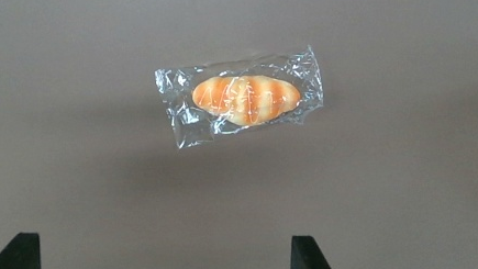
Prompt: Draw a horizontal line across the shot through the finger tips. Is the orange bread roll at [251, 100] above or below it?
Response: Above

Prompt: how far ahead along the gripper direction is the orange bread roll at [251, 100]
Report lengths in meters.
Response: 0.371 meters

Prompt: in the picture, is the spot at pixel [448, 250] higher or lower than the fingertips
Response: Lower

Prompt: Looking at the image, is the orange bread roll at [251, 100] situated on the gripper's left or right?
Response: Right

